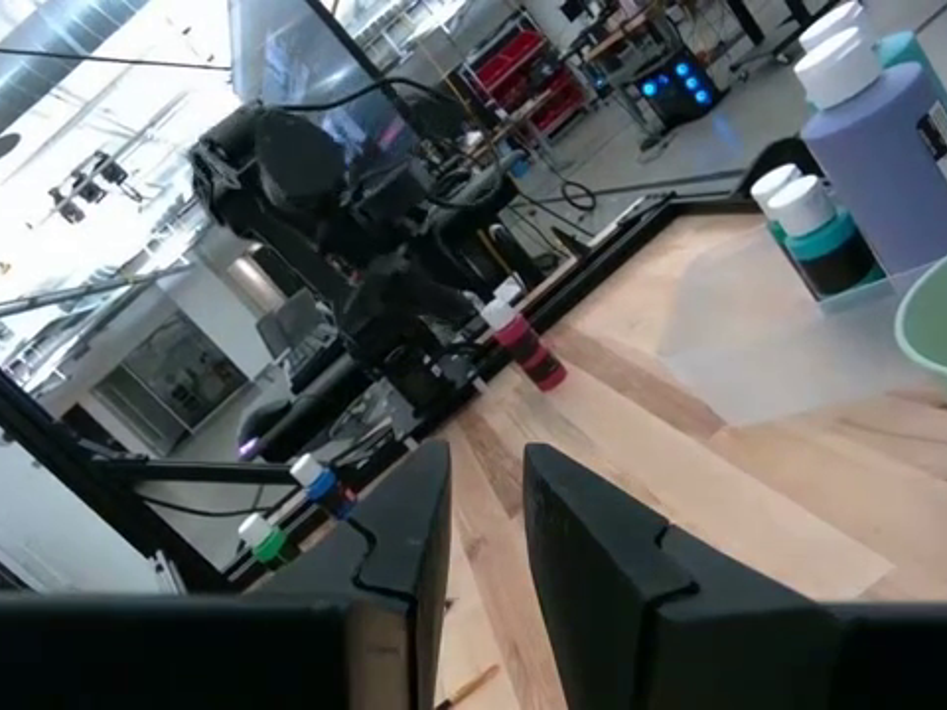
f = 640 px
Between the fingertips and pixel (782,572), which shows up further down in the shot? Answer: Pixel (782,572).
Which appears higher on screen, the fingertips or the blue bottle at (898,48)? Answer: The blue bottle at (898,48).
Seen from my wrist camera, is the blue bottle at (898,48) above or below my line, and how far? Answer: 0.089 metres up.
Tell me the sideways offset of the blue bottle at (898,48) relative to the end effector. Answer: 0.212 metres right.
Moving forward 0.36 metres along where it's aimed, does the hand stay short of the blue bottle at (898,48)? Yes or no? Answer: No.
